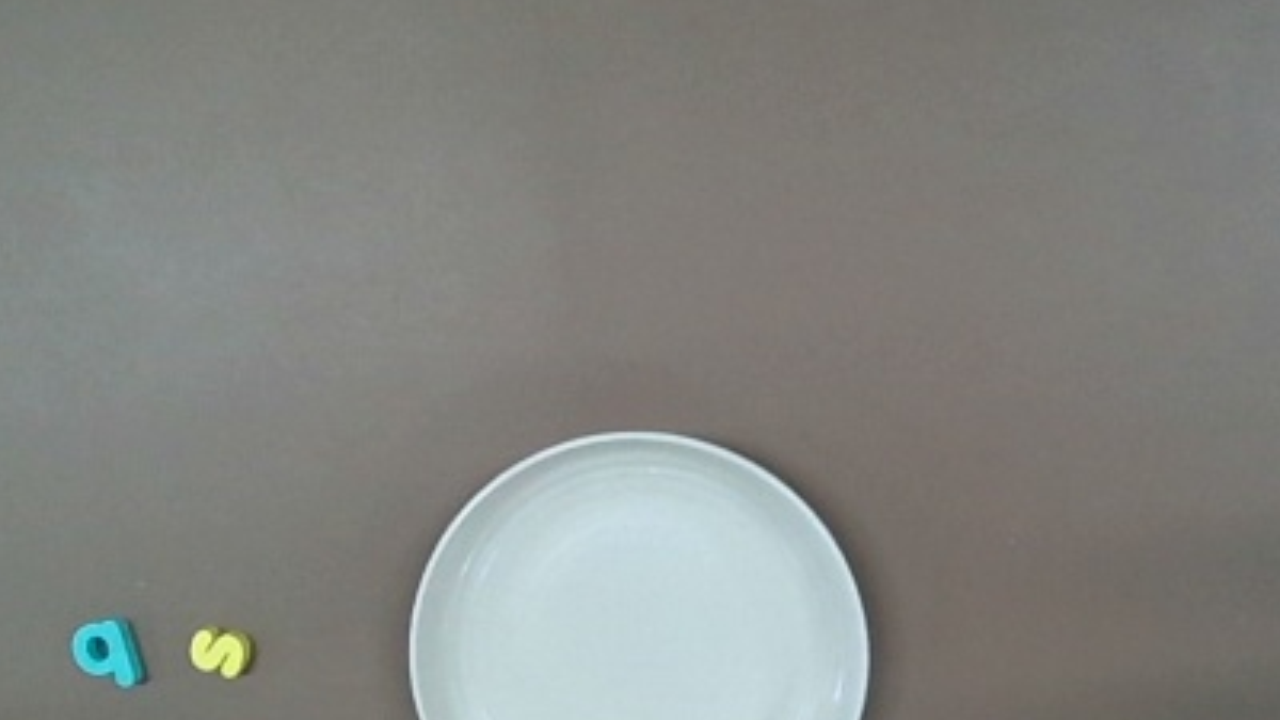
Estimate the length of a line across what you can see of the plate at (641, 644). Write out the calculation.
Physical size: about 19.9 cm
Edge pixels: (411, 656), (868, 656)
Size in the image = 868 - 411 = 457 px
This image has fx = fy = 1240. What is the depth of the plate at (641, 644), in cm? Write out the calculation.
Distance from the camera = focal length * physical size / size in the image = 1240 * 19.9 / 457 = 54.0 cm
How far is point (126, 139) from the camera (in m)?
0.536
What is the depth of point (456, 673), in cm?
55.1
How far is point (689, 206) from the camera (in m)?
0.532
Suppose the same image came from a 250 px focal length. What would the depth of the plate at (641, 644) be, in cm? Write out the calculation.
Distance from the camera = focal length * physical size / size in the image = 250 * 19.9 / 457 = 10.9 cm
